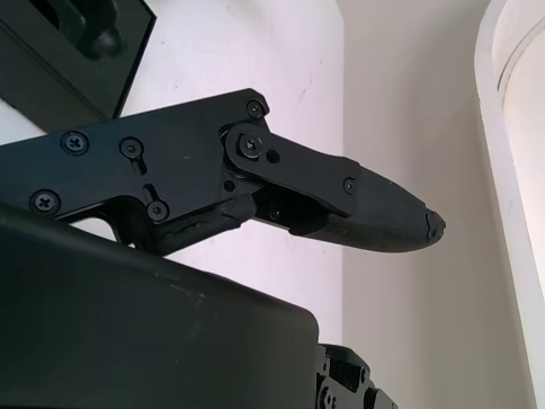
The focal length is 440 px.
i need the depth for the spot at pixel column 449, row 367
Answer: around 61.6 centimetres
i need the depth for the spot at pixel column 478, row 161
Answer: around 72.8 centimetres
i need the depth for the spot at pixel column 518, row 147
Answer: around 73.5 centimetres
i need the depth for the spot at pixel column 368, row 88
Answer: around 84.9 centimetres
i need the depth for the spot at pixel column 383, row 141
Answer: around 79.1 centimetres
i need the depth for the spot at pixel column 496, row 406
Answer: around 58.1 centimetres
